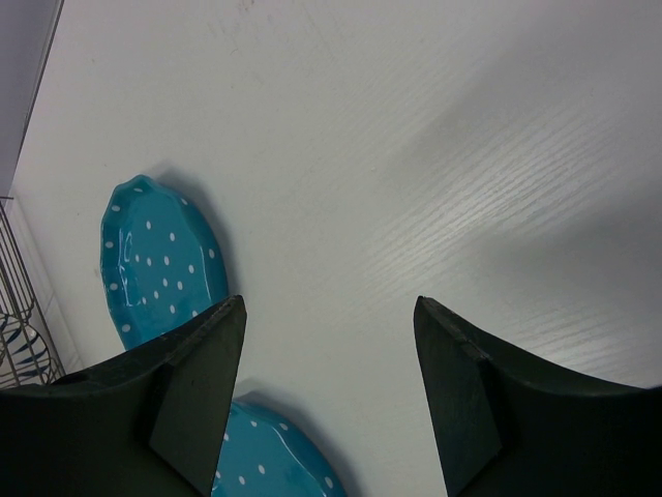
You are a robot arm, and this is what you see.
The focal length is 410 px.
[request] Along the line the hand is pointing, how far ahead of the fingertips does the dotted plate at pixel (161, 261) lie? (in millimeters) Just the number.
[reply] 155
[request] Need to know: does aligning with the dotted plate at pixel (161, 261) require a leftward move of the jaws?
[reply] Yep
